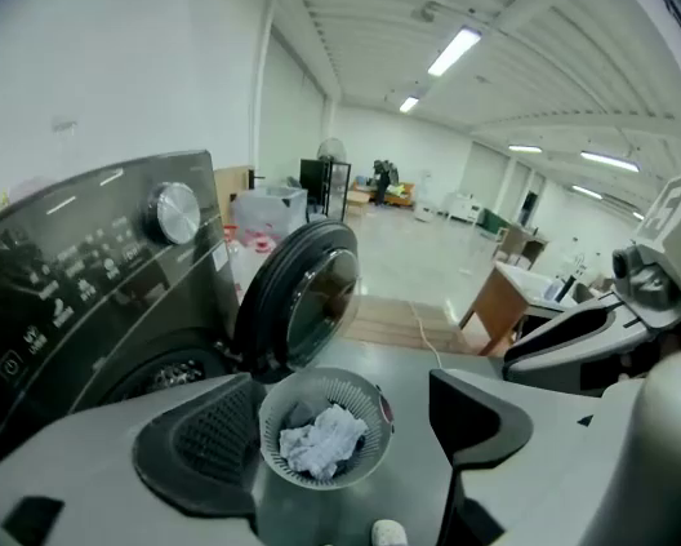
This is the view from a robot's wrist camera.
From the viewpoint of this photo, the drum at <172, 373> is 0.192 meters away.
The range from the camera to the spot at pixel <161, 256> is 0.162 meters.
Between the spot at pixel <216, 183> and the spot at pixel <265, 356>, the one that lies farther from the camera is the spot at pixel <216, 183>.
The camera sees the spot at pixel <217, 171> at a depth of 1.178 meters.
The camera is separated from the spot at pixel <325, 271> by 0.458 meters.
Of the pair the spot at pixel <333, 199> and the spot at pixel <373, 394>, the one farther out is the spot at pixel <333, 199>.
